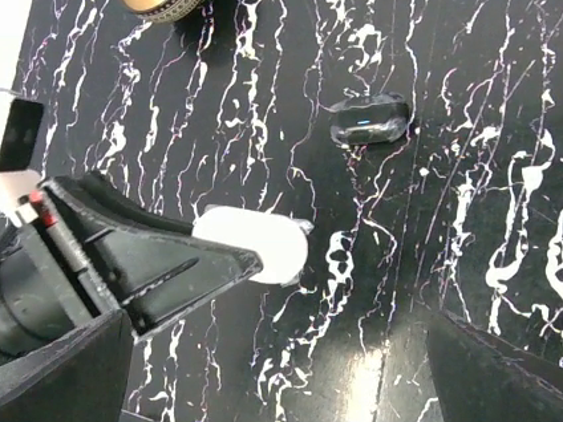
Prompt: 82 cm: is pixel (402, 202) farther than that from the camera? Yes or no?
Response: no

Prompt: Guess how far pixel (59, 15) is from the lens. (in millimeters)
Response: 728

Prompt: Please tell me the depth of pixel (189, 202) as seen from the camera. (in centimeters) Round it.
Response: 54

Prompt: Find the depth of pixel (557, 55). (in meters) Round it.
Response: 0.40

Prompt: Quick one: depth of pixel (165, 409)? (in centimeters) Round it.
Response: 49

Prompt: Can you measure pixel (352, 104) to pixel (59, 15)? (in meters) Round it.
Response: 0.49

